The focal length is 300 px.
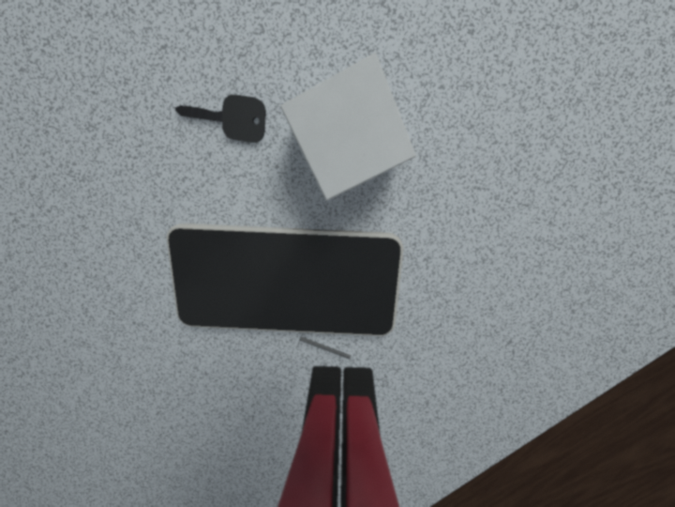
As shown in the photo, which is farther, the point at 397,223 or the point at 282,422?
the point at 282,422

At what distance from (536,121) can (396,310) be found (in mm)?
145

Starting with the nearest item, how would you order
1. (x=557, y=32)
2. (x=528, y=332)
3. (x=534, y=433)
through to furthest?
1. (x=557, y=32)
2. (x=528, y=332)
3. (x=534, y=433)

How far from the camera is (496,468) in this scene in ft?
1.685

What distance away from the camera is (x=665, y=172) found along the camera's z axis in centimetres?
18.5

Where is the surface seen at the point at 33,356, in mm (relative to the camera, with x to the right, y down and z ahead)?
(-242, 82, 239)

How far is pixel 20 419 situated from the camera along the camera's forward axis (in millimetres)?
259

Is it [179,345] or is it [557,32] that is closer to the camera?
[557,32]

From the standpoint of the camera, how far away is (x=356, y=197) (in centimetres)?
19.5

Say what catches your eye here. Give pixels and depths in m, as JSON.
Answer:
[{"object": "key", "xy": [233, 116], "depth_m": 0.179}, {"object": "block", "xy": [349, 128], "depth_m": 0.138}, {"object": "phone", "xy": [285, 279], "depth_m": 0.204}]

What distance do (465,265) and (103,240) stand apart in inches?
9.89

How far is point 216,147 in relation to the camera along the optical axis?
0.617ft

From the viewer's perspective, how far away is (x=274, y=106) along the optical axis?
7.09 inches

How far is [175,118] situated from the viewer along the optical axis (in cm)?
18.3

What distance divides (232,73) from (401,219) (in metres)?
0.135

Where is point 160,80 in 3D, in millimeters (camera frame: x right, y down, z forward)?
(-105, -102, 177)

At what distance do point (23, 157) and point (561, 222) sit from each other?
351 millimetres

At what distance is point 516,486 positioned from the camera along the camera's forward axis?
47.3 cm
